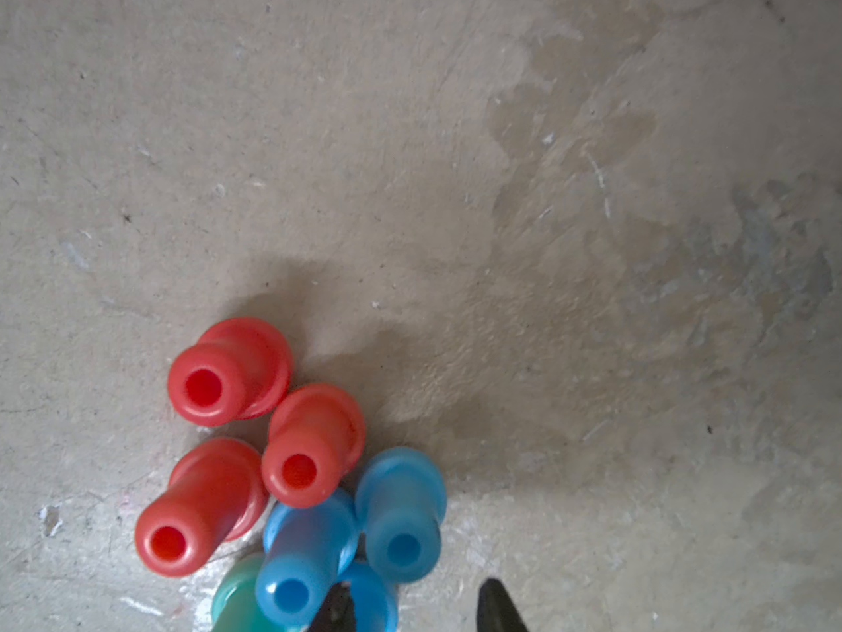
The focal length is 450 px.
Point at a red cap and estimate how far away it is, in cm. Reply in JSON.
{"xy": [312, 455], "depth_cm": 9.8}
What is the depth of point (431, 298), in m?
0.13
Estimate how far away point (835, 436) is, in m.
0.14
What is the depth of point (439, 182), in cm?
12.8
